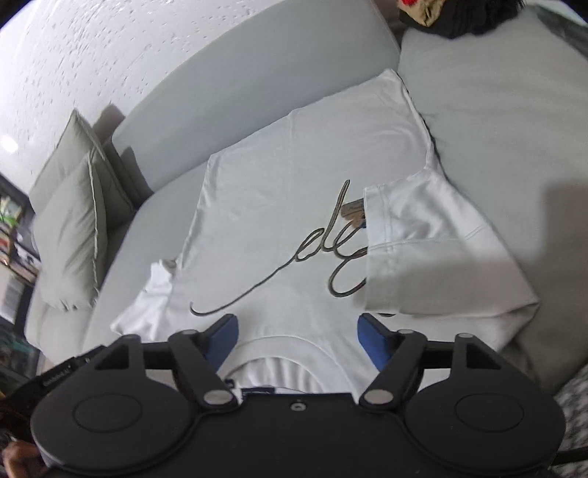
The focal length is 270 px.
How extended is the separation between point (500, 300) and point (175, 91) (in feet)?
2.56

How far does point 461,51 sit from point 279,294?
1.454 ft

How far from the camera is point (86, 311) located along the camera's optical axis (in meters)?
0.60

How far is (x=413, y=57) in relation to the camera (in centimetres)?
37.4

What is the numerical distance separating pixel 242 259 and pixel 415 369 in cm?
28.9

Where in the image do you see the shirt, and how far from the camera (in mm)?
(294, 177), 392 mm

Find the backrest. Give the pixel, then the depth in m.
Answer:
[239,85], 0.535 m

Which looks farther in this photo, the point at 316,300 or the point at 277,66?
the point at 277,66

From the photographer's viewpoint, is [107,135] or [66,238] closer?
[66,238]

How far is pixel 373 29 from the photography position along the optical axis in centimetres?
40.1

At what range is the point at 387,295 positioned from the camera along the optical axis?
0.708 ft

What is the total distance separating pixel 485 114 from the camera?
0.23 meters

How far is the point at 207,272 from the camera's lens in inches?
14.12

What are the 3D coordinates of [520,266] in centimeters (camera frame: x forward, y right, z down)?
(16.9, 17.9, 1.0)

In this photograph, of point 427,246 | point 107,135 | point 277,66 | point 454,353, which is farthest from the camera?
point 107,135

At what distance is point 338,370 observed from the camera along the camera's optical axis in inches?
7.84

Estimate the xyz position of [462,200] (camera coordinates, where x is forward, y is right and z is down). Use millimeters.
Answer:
(225, 156, -51)

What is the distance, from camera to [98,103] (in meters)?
0.69

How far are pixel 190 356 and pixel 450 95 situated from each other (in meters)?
0.41
